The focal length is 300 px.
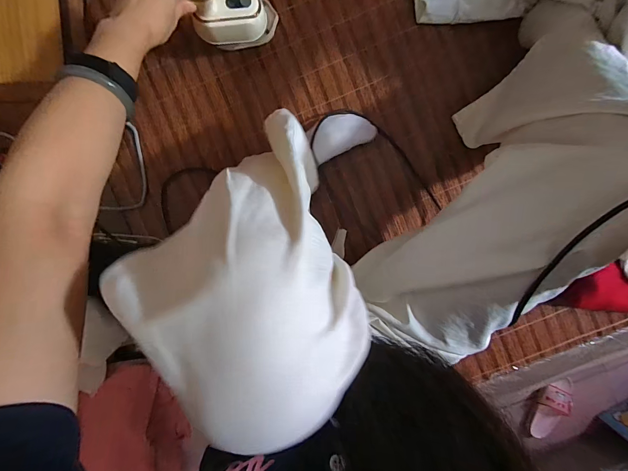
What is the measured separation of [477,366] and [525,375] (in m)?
0.088

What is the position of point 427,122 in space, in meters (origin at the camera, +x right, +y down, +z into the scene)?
(0.224, -0.223, 0.598)

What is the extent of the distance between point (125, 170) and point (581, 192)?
68.8cm

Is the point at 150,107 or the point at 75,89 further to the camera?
the point at 150,107

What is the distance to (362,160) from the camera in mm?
600

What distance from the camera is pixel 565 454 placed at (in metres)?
0.905

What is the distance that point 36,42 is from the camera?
0.532 meters

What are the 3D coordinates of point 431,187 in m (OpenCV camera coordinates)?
(0.228, -0.093, 0.588)

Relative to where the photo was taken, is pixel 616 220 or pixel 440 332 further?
pixel 440 332

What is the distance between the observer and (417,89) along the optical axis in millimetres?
593

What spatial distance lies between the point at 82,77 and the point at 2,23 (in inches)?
17.26

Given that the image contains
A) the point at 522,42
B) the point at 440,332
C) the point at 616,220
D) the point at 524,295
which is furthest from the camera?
the point at 522,42

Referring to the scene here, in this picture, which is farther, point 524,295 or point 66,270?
point 524,295

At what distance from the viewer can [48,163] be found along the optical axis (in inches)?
9.98

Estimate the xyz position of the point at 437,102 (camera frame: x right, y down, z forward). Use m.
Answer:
(0.239, -0.258, 0.590)

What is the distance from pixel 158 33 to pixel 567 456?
140.7cm

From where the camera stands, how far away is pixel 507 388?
1.941ft

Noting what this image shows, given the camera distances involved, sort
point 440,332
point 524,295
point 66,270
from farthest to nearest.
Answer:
1. point 440,332
2. point 524,295
3. point 66,270

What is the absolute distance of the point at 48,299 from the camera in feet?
0.691

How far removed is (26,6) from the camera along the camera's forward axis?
520 millimetres

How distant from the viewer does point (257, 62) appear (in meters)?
0.578

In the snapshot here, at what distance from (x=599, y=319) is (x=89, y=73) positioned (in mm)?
870

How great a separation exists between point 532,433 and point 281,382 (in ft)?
3.866
